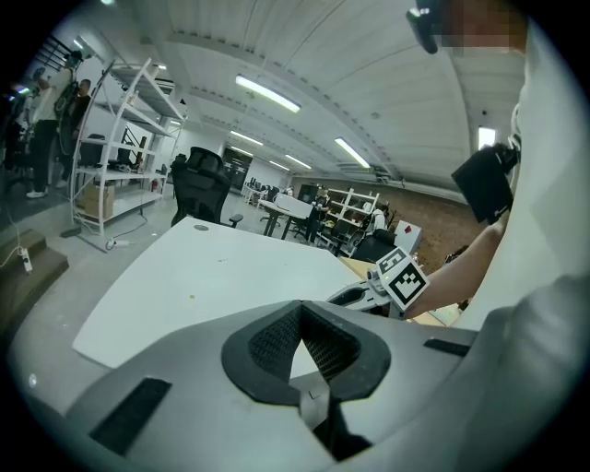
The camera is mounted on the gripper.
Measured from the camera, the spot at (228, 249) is 1.4 ft away.
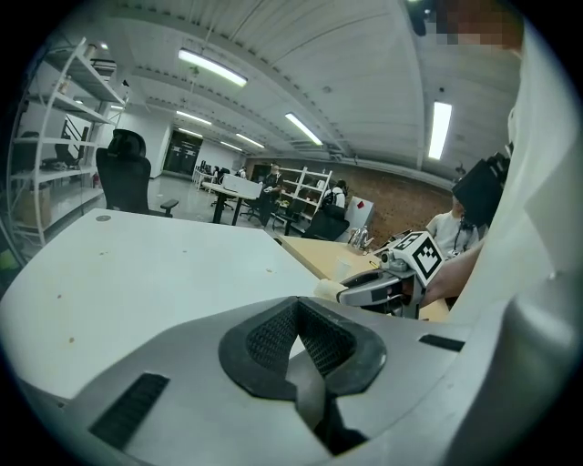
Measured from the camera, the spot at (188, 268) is 0.9 ft away.
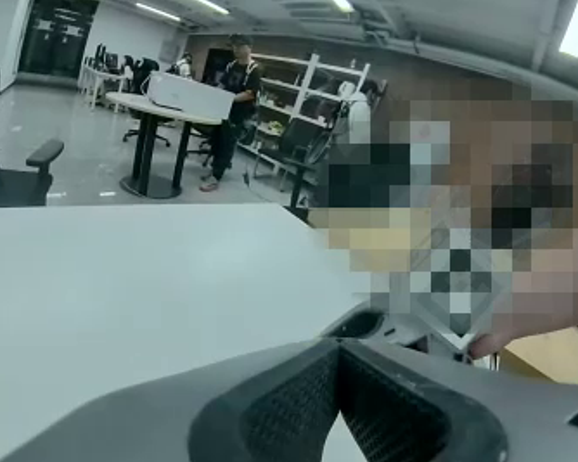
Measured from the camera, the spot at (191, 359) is 0.8 ft away.
